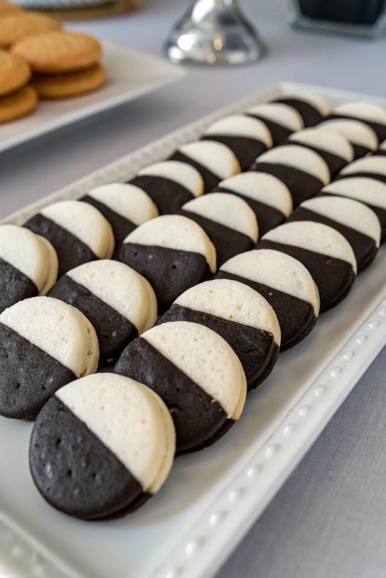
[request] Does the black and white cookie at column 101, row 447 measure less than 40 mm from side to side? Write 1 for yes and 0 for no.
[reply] 0
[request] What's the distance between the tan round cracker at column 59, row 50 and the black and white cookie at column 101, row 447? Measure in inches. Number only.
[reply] 11.3
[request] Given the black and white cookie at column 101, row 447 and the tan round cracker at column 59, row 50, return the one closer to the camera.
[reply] black and white cookie
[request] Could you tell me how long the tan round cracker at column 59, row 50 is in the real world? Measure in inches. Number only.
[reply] 2.1
